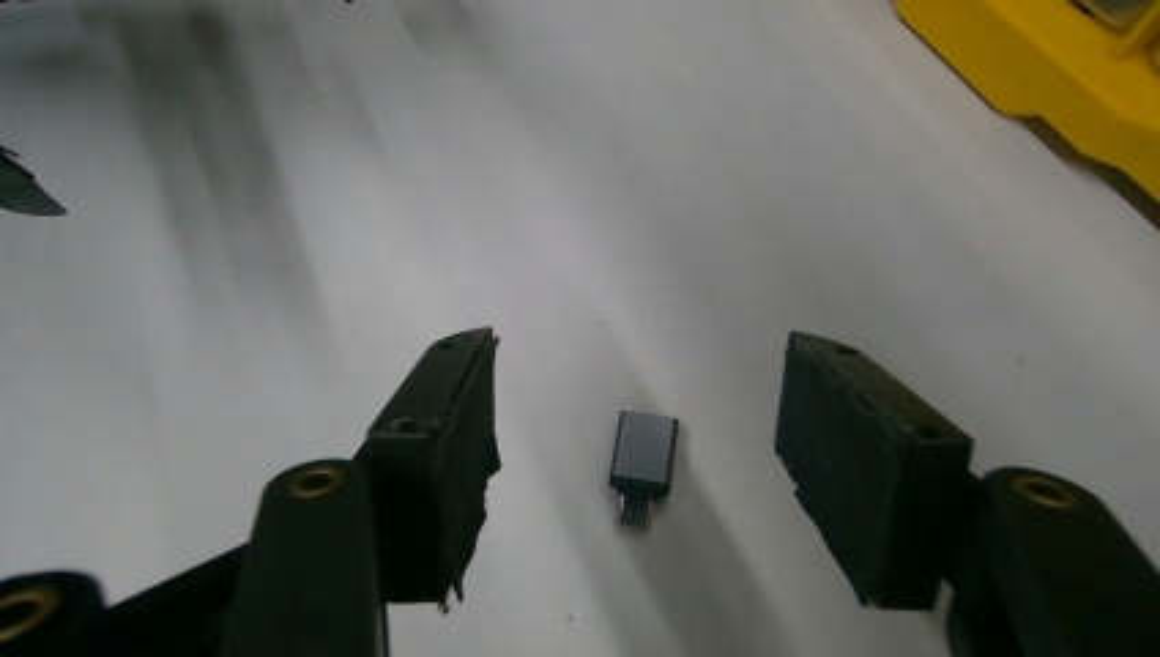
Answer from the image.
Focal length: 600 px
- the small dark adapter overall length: 2.6 cm
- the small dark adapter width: 1.3 cm
